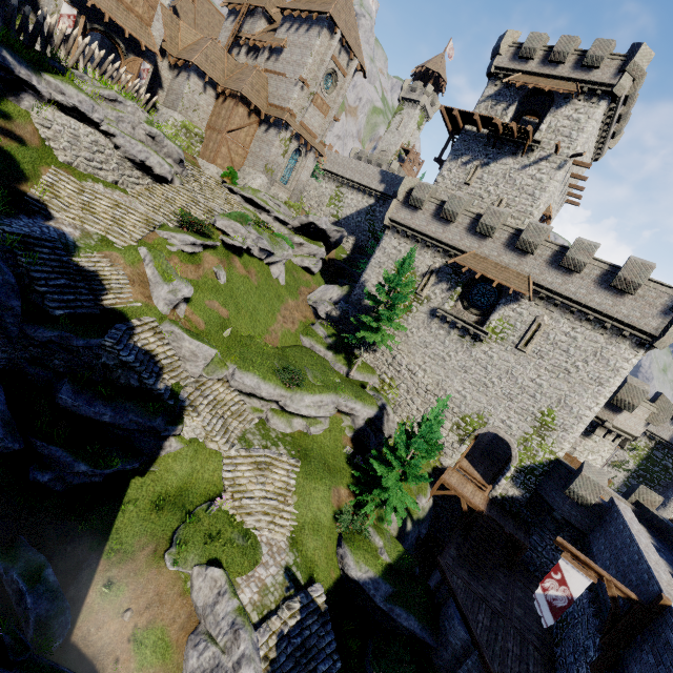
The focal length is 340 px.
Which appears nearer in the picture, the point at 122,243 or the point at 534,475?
the point at 122,243

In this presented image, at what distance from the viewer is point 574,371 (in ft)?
71.6

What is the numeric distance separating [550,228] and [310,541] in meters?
23.8

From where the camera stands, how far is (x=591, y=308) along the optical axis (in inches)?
835

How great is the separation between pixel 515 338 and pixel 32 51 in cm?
3228

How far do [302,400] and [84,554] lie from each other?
1181 centimetres

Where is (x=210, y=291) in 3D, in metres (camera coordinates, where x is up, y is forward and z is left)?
(2.90, 21.84, 8.16)

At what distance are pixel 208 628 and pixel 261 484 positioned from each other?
610 centimetres

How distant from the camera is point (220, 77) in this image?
1211 inches

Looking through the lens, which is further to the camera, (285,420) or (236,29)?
(236,29)

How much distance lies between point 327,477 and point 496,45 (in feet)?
126

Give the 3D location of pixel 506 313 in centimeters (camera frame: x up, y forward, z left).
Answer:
(161, 2400, -1211)

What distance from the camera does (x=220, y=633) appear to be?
11562 millimetres

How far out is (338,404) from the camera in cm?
2230

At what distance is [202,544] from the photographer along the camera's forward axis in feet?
45.4

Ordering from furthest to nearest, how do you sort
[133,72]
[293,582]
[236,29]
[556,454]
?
[236,29] → [133,72] → [556,454] → [293,582]

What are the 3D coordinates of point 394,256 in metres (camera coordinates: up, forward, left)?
(6.82, 28.55, -4.95)

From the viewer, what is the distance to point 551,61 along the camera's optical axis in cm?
2745

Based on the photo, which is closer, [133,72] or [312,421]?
[312,421]

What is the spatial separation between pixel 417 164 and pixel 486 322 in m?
58.6

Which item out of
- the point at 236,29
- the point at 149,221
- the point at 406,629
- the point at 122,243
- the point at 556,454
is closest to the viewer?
the point at 406,629

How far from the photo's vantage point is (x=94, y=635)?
446 inches

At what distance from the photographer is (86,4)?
872 inches
